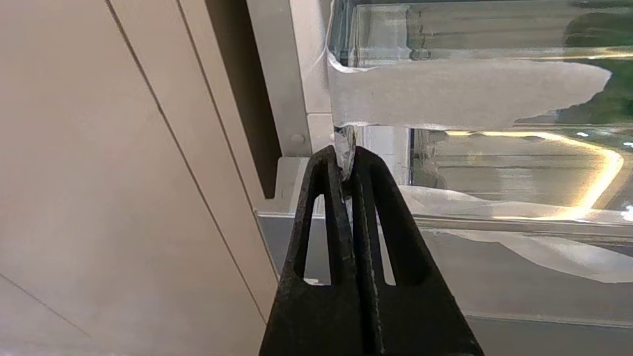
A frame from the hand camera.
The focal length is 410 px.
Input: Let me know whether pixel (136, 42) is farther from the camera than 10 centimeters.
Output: yes
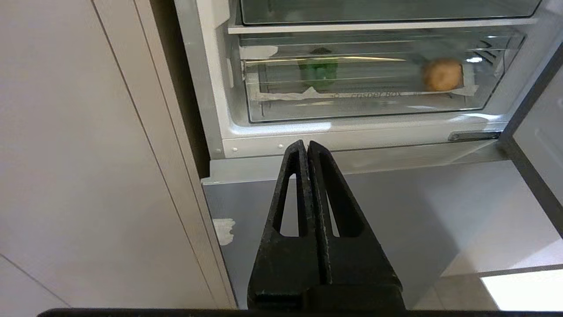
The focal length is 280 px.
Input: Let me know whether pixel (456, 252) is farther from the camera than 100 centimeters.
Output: no
